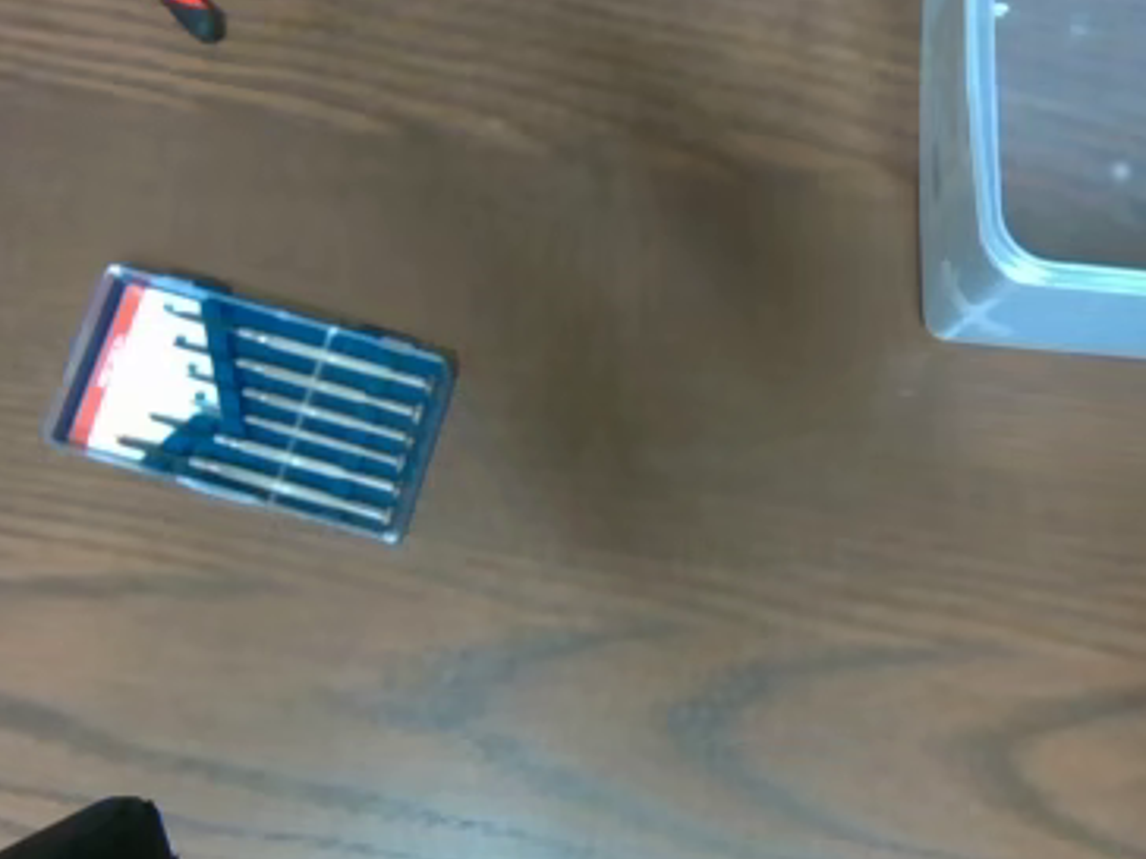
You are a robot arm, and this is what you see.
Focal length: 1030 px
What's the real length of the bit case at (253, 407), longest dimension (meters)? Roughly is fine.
Estimated 0.14 m.
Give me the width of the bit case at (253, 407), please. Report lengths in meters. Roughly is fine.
Roughly 0.07 m.
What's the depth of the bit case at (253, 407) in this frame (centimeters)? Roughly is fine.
It's 37 cm away.
